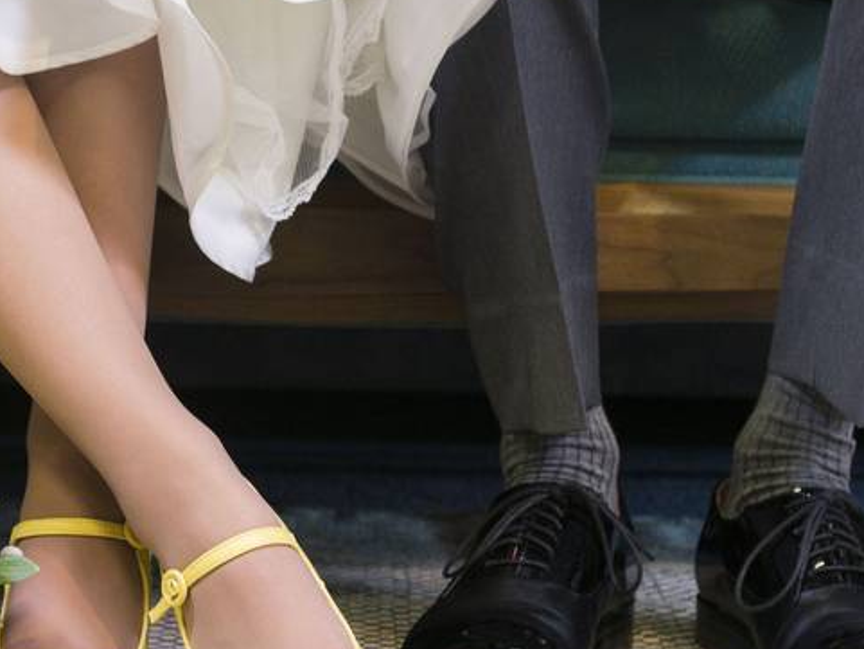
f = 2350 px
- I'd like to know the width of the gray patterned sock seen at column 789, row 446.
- 0.3 feet
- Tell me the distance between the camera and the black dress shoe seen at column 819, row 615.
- 4.2 feet
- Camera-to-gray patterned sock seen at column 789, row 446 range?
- 4.5 feet
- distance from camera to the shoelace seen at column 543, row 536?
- 4.4 feet
